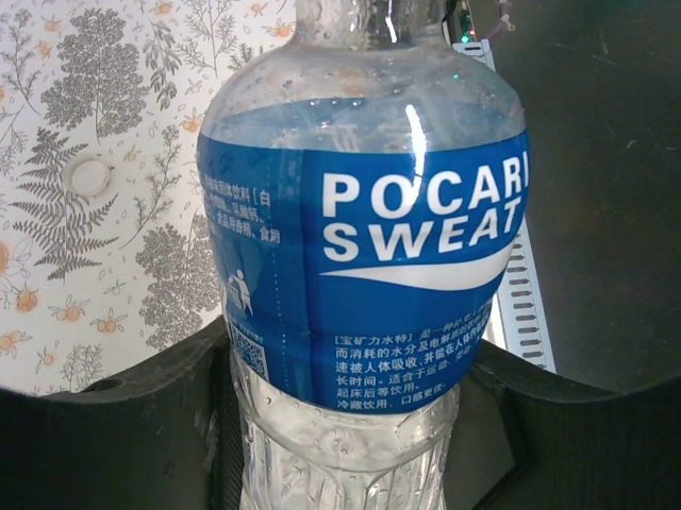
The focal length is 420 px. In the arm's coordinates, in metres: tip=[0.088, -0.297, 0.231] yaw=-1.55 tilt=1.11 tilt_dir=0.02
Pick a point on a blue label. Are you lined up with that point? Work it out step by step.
Blue label: at (372, 244)
Where the gripper would land if lowered vertically: (339, 308)
Error right in the image ≈ 0.005 m
Error up in the image ≈ -0.002 m
Image right, in the arm's axes = (cos(yaw), sin(yaw)) = (cos(-1.55), sin(-1.55)) = (0.021, -1.000)
Image up, in the arm's axes = (-sin(yaw), cos(yaw)) = (1.000, 0.021)
Move = error right × image right + error up × image up = 0.005 × (0.021, -1.000) + (-0.002) × (1.000, 0.021) = (-0.002, -0.005) m
New position = tip + move = (0.088, -0.297) + (-0.002, -0.005) = (0.086, -0.302) m
Distance to move = √((-0.002)² + (-0.005)²) = 0.005 m
Lined up (within 0.02 m)? 0.005 < 0.02, so yes
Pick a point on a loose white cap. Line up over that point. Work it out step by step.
Loose white cap: at (88, 175)
Where the gripper would land if lowered vertically: (339, 308)
Error right in the image ≈ -0.245 m
Error up in the image ≈ 0.153 m
Image right, in the arm's axes = (cos(yaw), sin(yaw)) = (cos(-1.55), sin(-1.55)) = (0.021, -1.000)
Image up, in the arm's axes = (-sin(yaw), cos(yaw)) = (1.000, 0.021)
Move = error right × image right + error up × image up = -0.245 × (0.021, -1.000) + 0.153 × (1.000, 0.021) = (0.148, 0.248) m
New position = tip + move = (0.088, -0.297) + (0.148, 0.248) = (0.236, -0.049) m
Distance to move = √(0.148² + 0.248²) = 0.289 m
Lined up already (within 0.02 m)? 0.289 ≥ 0.02, so no
